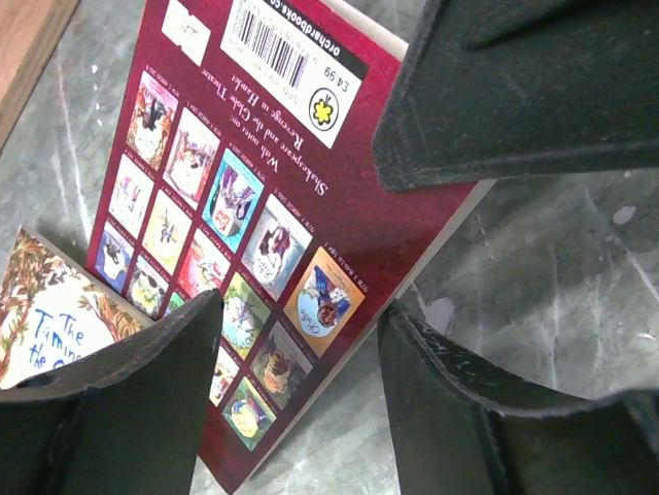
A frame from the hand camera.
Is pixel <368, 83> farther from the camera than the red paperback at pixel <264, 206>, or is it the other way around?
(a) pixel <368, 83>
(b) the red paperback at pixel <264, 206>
b
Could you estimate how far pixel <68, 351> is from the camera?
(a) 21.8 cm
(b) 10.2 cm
a
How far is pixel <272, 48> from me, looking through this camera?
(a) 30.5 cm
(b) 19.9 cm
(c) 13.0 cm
c
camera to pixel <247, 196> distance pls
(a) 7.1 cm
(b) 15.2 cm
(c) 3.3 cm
b
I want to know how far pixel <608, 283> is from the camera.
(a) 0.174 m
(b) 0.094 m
a
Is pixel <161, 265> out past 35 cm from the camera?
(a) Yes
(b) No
b
